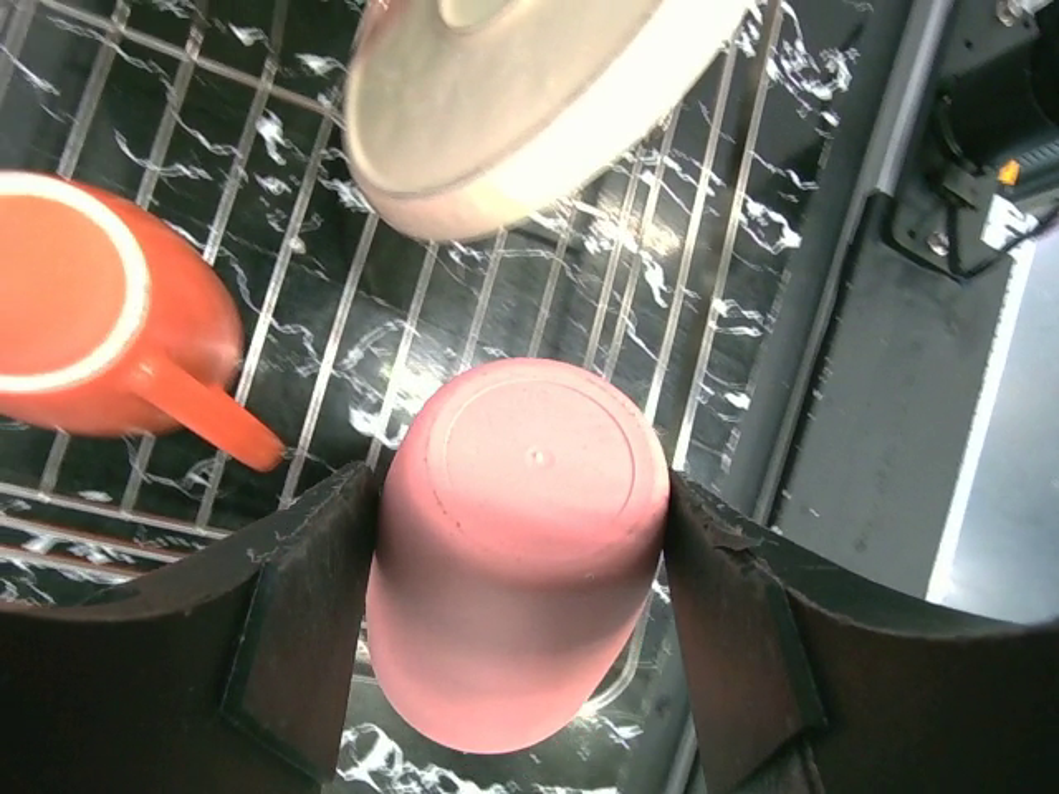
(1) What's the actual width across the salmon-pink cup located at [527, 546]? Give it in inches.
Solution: 2.2
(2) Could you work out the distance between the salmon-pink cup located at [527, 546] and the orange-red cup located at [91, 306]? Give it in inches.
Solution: 5.5
